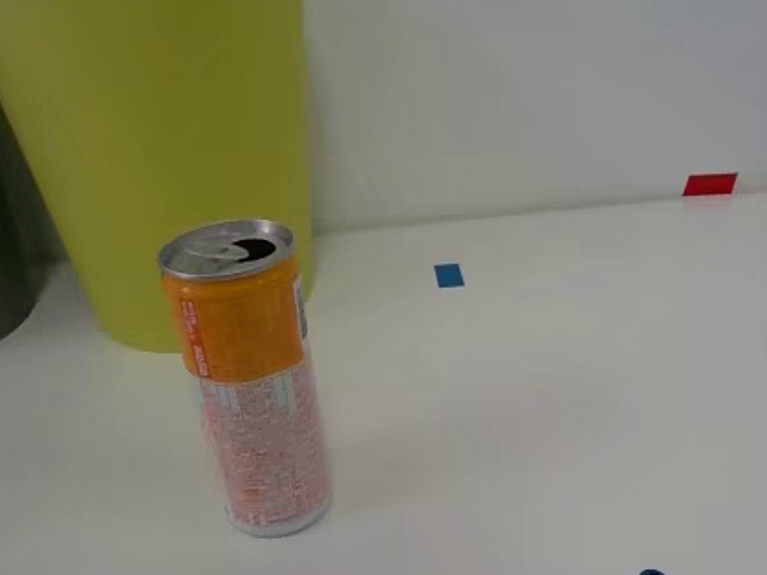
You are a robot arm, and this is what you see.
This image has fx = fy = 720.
- Does the orange drink can fit in 6 centimetres of space side to side? True or false?
- true
- What's the span of the orange drink can along its longest direction (cm)?
- 13.6 centimetres
